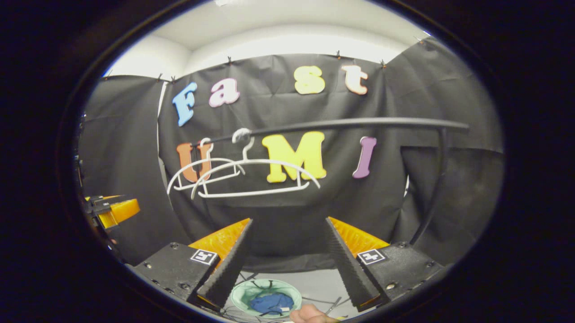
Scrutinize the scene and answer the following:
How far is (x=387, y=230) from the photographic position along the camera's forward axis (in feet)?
2.699

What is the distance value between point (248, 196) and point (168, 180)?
70.8cm

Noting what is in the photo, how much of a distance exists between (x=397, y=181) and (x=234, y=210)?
113.9 centimetres

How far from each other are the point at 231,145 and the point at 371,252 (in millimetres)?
856

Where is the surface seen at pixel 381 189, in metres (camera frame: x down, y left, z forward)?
(0.188, -0.633, 0.825)

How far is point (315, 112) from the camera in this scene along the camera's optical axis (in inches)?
31.27

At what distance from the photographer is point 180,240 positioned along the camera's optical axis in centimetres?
60.4

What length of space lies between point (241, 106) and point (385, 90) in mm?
1072

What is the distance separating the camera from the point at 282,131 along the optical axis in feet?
0.909

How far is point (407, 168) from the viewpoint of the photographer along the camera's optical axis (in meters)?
0.722

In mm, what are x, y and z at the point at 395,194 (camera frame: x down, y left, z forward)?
(238, -766, 809)

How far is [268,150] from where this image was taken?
2.612ft

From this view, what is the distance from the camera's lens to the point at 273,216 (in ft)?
2.852

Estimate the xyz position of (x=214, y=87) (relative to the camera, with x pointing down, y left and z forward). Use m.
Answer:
(-0.605, 0.502, 0.758)

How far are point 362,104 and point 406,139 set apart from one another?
400 mm

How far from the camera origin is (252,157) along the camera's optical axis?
0.802 meters

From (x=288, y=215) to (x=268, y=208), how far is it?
13.8 centimetres

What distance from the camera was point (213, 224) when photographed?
2.840ft
